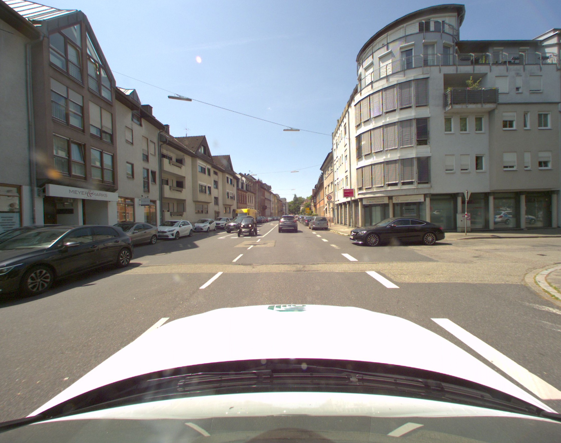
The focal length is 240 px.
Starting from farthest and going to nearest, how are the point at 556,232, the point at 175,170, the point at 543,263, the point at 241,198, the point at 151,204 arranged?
the point at 241,198, the point at 175,170, the point at 151,204, the point at 556,232, the point at 543,263

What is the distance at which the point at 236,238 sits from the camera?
17272 millimetres

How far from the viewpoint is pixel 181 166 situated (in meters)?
27.4

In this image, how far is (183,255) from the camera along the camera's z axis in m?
9.75

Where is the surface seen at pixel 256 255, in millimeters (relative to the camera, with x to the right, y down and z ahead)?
(-947, 1314, 9194)

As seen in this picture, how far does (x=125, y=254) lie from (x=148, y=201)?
47.1 ft

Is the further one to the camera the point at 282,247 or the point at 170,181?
the point at 170,181

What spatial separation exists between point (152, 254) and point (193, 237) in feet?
28.2

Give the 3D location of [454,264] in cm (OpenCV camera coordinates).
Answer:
(526, 128, 705)

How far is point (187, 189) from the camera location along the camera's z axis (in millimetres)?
29550

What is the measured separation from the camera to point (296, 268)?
689 cm

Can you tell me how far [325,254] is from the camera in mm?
9261

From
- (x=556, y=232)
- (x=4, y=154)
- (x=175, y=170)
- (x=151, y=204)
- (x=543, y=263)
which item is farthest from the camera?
(x=175, y=170)

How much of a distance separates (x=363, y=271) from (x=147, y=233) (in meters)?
13.3

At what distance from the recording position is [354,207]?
22869 mm

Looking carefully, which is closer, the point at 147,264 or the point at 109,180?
the point at 147,264

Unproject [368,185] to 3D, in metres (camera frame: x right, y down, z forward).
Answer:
(7.20, -2.89, 18.96)

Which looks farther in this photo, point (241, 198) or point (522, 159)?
point (241, 198)

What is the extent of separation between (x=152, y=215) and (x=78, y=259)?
1901 cm

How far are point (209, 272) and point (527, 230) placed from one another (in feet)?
71.3

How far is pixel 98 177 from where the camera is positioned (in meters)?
15.2

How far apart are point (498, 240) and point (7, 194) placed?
24160mm

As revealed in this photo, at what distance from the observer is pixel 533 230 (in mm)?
16118
